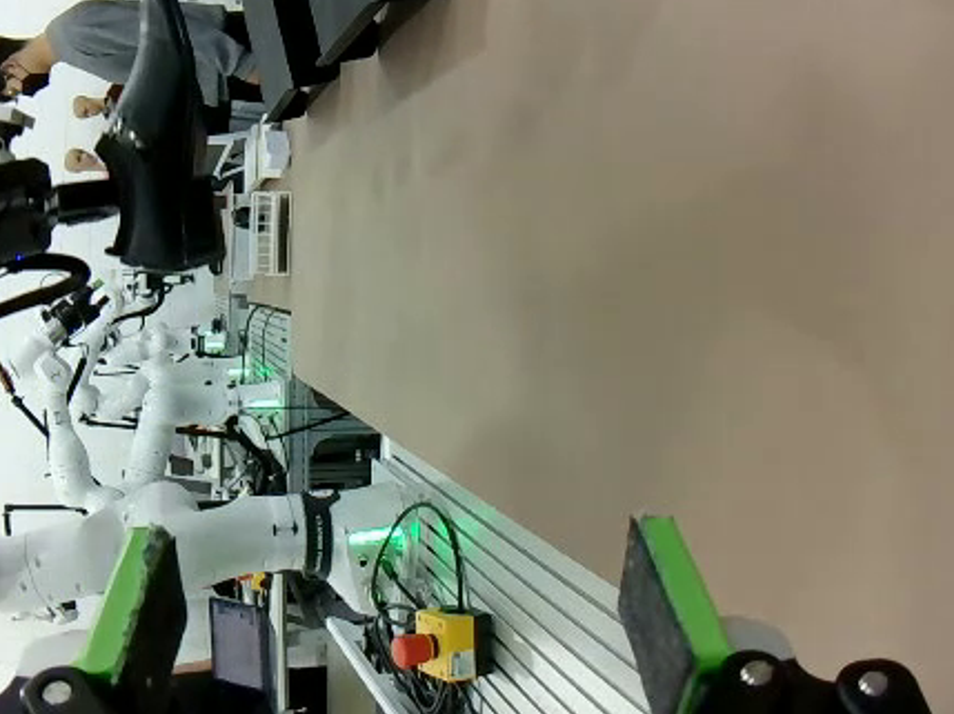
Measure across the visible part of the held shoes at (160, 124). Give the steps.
True size ~ 9.2 cm
Edges: (104, 131), (204, 119)
Size in pixels = sqrt((204 - 104)**2 + (131 - 119)**2) = 101 px
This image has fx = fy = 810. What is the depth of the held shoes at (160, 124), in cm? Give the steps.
Depth = focal length * true size / size in pixels = 810 * 9.2 / 101 = 73.8 cm
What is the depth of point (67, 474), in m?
2.045
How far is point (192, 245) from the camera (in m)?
0.713
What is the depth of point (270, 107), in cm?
111.1
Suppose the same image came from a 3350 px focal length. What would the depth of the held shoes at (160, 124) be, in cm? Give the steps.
Depth = focal length * true size / size in pixels = 3350 * 9.2 / 101 = 305.1 cm
